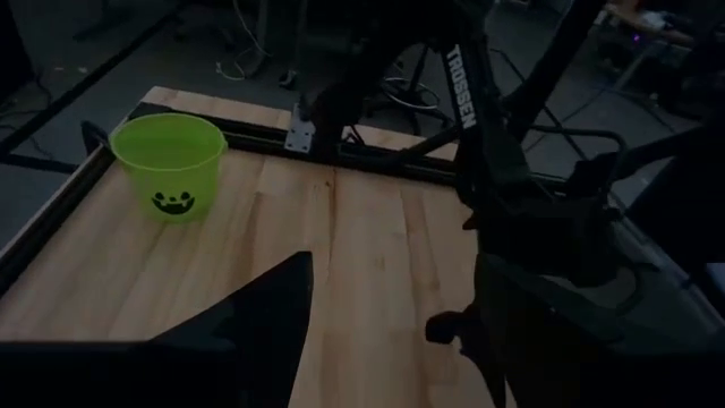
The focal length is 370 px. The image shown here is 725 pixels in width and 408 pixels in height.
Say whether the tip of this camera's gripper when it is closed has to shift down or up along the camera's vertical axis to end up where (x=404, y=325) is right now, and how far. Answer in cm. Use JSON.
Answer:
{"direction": "down", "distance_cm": 15.5}

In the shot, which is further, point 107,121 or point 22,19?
point 22,19

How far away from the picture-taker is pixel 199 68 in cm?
270.9

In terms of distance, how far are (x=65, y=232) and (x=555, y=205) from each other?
0.63 m

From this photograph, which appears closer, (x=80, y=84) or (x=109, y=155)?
(x=109, y=155)

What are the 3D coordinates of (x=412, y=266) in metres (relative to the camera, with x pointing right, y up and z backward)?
(0.082, -0.102, -0.625)

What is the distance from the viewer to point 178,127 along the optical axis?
0.58m

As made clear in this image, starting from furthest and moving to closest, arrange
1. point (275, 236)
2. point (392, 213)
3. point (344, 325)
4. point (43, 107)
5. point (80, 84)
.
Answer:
point (80, 84) > point (43, 107) > point (392, 213) > point (275, 236) > point (344, 325)

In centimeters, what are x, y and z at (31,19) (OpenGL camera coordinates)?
(-242.0, 135.8, -264.1)

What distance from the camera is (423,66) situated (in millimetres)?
2855

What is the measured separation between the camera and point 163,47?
9.269 feet

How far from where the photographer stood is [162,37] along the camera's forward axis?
2.93 meters

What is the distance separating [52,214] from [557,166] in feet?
10.08

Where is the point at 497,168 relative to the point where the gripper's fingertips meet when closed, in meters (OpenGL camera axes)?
(0.127, 0.059, -0.268)

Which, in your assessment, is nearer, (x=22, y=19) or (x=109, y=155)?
(x=109, y=155)

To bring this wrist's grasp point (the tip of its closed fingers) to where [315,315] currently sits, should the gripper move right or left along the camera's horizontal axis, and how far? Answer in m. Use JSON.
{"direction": "left", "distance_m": 0.080}

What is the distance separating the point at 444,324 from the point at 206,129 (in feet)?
1.50

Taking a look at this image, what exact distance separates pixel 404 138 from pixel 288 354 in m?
0.88

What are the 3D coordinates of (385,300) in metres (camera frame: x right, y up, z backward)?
(0.032, -0.143, -0.561)

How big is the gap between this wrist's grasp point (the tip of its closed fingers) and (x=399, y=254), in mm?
537

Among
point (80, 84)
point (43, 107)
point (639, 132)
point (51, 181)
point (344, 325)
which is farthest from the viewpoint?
point (639, 132)

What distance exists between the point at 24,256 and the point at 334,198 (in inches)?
17.97

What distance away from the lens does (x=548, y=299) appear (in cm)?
7.5

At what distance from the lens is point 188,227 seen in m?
0.57

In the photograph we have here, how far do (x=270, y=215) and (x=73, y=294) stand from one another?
0.938 feet

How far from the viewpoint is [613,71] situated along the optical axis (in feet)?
14.47

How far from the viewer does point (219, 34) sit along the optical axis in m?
3.20
